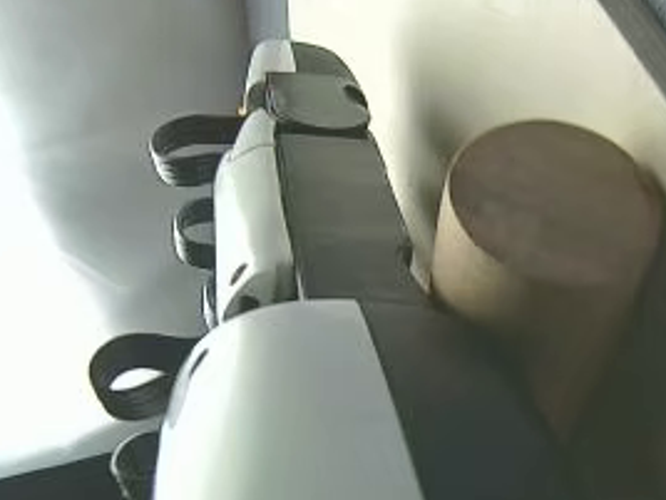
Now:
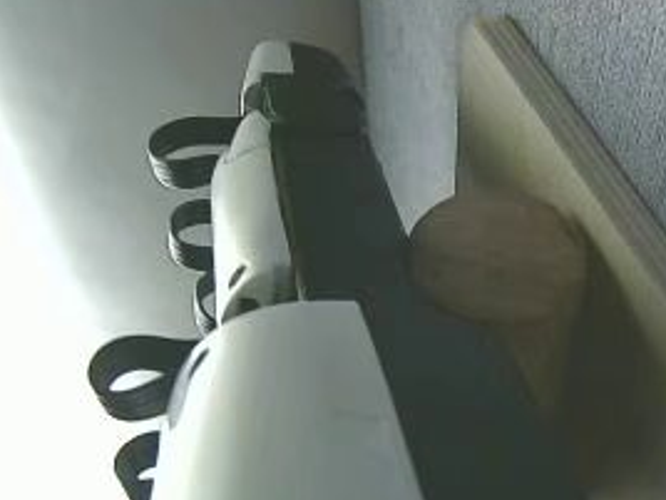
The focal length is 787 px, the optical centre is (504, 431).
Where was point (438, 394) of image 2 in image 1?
on the gripper
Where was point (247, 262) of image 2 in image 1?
on the gripper
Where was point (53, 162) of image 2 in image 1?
out of view
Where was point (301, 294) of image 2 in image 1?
on the gripper
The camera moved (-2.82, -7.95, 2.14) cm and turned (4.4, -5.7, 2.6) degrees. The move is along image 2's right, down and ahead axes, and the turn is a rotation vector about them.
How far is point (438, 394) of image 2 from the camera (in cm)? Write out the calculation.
Same point in image 1: it moves with the camera, so can't triangulate
Depth by eye ~ 7.4 cm
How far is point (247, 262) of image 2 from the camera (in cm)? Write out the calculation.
Same point in image 1: it moves with the camera, so can't triangulate
Depth by eye ~ 9.9 cm
